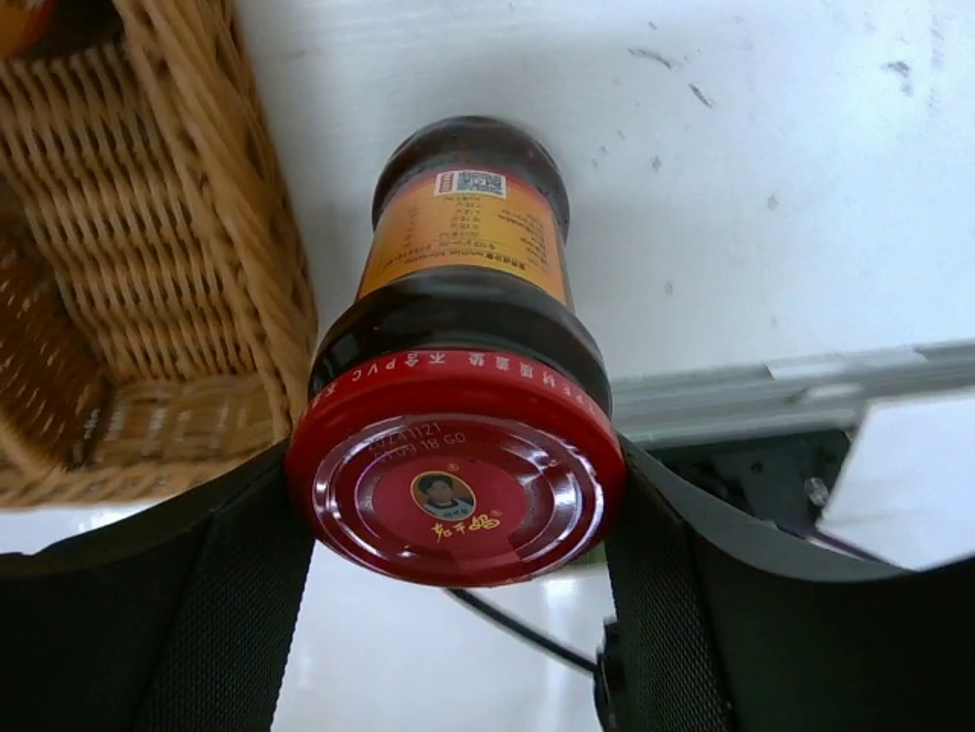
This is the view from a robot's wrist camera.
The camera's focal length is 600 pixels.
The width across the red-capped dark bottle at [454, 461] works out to 2.2 inches.
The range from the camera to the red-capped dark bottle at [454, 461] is 4.2 inches.
